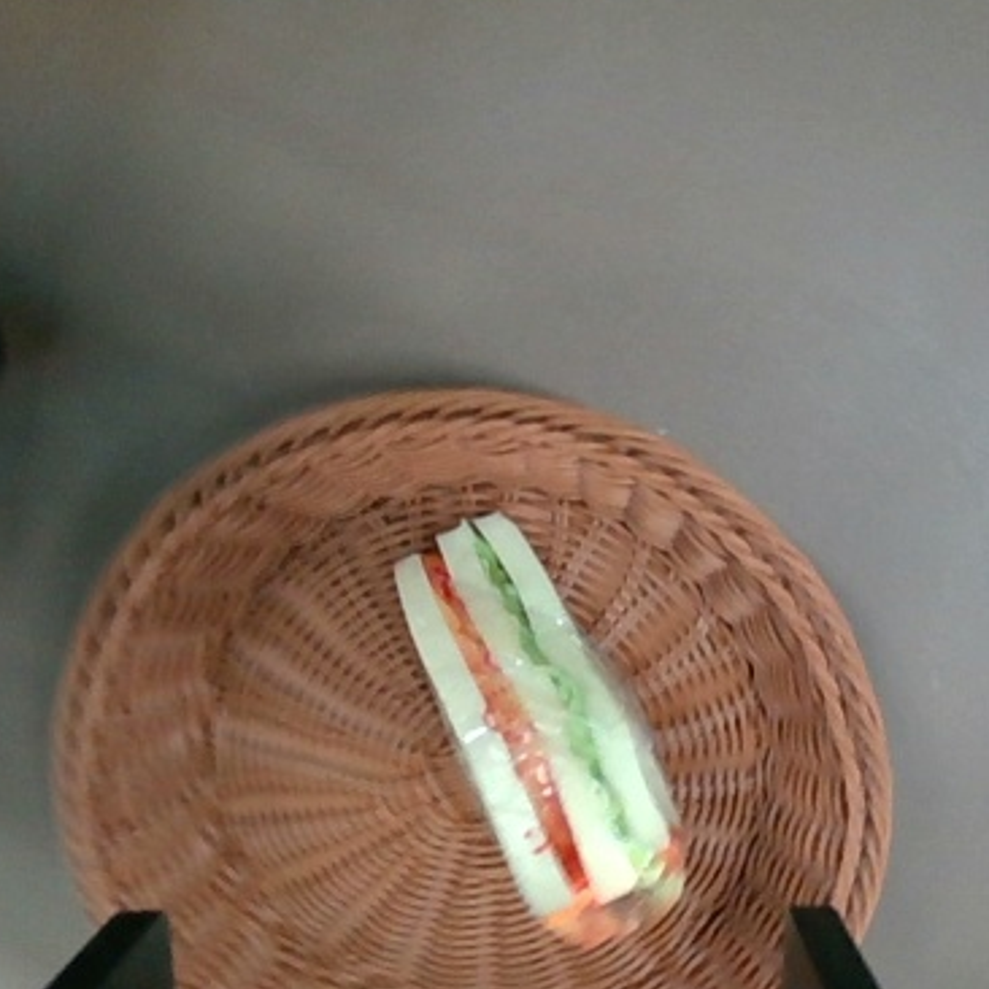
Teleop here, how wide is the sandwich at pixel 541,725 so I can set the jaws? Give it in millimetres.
53 millimetres.

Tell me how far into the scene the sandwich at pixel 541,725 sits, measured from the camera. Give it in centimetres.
32.1 centimetres.

